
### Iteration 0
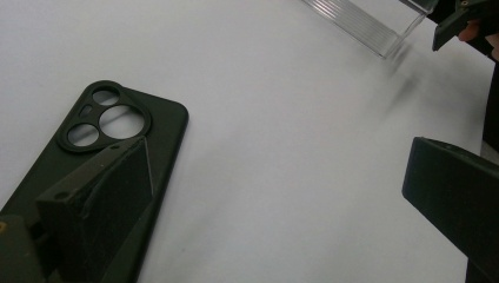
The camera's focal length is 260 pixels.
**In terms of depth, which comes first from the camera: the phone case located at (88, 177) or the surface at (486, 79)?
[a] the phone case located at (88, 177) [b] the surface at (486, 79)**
a

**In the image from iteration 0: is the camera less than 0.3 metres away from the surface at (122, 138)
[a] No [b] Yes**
b


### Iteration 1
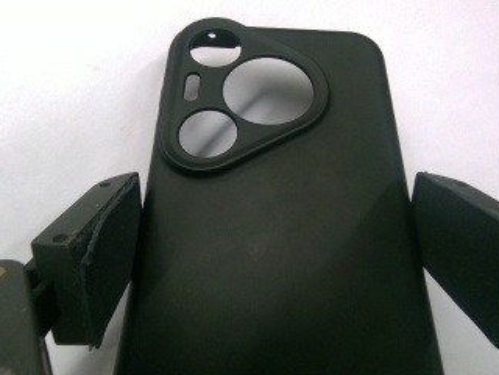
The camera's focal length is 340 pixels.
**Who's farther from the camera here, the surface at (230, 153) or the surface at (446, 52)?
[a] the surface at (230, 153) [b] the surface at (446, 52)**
b

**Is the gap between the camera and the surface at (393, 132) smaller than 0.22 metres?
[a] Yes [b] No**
a

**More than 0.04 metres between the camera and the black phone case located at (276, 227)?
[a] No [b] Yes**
b

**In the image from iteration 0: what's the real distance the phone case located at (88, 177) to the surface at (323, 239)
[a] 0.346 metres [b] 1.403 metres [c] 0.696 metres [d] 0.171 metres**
d

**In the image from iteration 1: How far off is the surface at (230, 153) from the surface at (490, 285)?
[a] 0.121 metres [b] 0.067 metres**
b


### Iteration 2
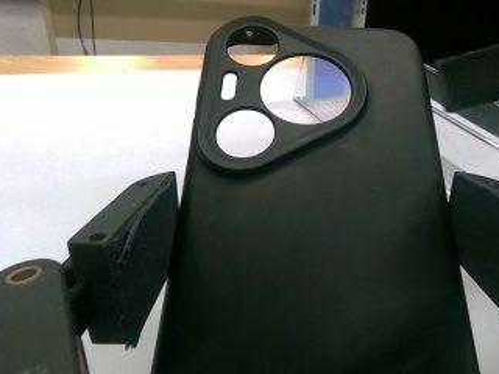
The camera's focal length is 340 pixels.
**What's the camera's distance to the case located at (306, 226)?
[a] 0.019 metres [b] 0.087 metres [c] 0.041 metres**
b

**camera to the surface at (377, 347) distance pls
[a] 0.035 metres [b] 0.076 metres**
b


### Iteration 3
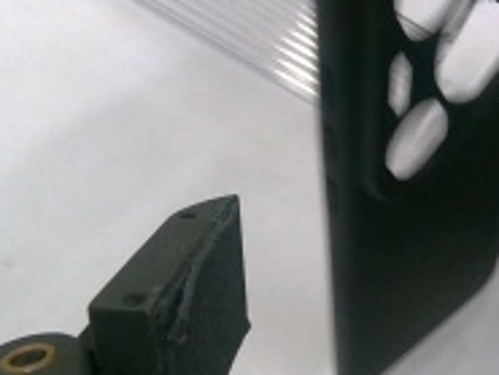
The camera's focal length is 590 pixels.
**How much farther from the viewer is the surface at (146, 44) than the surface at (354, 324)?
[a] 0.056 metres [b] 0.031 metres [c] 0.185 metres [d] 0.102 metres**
c

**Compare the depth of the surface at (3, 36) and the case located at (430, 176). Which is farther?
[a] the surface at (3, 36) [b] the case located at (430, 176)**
a

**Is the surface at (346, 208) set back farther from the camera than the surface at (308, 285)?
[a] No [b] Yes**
a


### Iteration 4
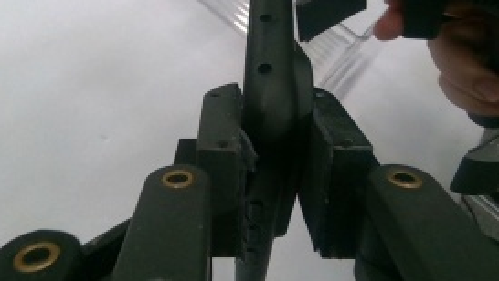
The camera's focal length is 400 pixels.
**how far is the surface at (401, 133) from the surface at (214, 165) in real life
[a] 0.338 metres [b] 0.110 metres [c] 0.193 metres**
a

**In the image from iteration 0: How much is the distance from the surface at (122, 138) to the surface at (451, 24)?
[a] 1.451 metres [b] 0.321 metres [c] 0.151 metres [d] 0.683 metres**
b

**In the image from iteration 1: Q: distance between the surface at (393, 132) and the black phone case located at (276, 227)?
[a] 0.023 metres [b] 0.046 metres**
b

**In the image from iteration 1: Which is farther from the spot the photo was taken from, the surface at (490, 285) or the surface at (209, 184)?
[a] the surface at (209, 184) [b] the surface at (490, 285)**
a

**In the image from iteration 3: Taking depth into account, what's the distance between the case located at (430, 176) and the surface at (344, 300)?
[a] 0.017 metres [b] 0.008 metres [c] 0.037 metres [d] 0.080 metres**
c

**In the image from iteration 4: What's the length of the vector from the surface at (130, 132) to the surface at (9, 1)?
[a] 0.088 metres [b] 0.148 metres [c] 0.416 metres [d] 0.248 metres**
b

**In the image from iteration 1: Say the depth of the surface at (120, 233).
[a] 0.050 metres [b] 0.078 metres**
b

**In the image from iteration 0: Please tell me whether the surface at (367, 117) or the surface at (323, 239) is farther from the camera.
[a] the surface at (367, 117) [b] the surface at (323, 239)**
a

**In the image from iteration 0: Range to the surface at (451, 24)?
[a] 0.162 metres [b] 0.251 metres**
b

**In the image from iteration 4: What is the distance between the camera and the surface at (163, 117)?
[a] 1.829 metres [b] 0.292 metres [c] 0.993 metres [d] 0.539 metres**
b

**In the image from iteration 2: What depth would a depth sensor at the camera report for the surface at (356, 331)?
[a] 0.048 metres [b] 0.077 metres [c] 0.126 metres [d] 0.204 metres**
b

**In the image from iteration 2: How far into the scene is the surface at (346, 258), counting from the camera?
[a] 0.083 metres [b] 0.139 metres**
a

